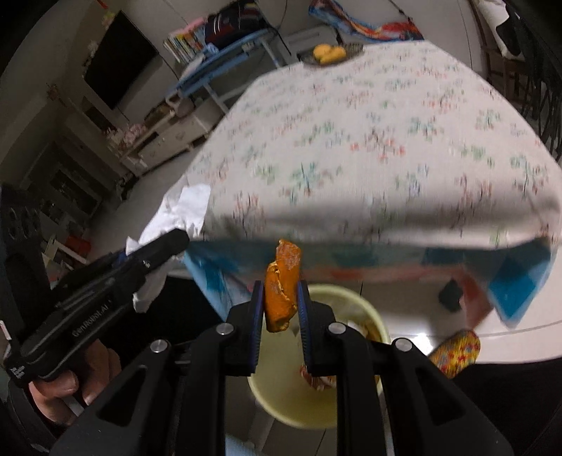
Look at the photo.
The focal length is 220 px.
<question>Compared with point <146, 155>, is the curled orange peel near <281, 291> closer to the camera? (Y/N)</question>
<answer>Y.</answer>
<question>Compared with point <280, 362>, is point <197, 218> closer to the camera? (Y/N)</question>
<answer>Y.</answer>
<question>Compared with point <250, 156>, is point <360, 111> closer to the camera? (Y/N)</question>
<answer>Y.</answer>
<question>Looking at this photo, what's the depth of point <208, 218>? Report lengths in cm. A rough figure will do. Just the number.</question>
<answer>23</answer>
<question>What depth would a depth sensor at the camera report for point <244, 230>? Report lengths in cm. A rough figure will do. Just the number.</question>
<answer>22</answer>
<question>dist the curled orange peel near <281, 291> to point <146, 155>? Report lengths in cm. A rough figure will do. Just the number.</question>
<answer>250</answer>
